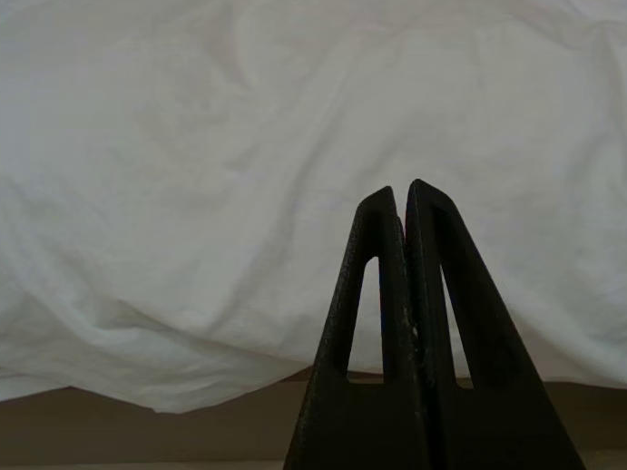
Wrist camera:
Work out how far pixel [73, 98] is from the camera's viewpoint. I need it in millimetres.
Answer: about 457 mm
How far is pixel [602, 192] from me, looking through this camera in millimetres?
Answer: about 369 mm
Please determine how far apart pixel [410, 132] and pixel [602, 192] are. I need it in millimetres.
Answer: about 131 mm
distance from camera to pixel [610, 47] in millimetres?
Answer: about 417 mm
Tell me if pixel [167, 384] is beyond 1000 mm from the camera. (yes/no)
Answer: no
